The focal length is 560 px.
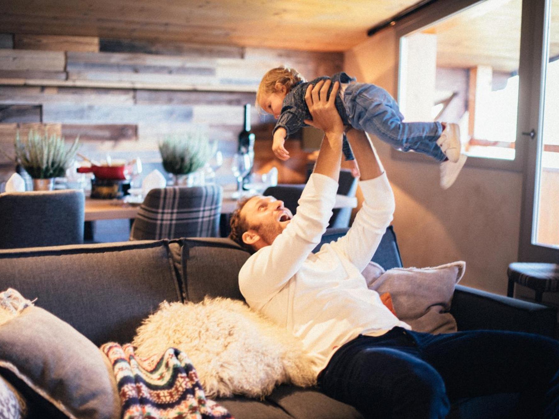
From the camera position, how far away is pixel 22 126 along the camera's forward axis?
5.01 metres

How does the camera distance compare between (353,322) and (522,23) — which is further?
(522,23)

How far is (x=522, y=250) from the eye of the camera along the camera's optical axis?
3.65 m

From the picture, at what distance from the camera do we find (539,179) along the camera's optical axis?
3.55 m

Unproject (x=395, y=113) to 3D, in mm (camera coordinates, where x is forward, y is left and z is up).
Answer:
(1925, -399, 330)

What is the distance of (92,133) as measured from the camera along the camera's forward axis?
208 inches

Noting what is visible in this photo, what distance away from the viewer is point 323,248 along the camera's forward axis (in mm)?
2057

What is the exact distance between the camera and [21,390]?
4.47ft

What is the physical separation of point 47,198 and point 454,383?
202 centimetres

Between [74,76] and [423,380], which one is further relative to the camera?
[74,76]

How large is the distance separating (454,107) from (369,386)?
11.7 feet

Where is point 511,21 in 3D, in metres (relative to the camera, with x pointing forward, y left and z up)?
(3.76, -1.57, 1.27)

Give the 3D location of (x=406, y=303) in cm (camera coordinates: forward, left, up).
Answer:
(208, -47, -35)

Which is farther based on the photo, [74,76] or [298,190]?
[74,76]

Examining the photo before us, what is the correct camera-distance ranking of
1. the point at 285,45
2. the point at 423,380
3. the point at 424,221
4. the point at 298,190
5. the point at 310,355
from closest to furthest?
1. the point at 423,380
2. the point at 310,355
3. the point at 298,190
4. the point at 424,221
5. the point at 285,45

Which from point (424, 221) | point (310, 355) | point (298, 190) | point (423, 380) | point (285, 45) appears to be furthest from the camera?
point (285, 45)

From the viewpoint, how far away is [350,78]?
2068 mm

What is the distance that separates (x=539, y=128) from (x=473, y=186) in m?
0.73

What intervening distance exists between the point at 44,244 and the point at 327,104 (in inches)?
65.7

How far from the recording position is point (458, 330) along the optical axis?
210cm

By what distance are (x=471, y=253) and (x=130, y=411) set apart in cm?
331

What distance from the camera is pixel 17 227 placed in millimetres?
2651

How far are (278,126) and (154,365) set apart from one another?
942 mm
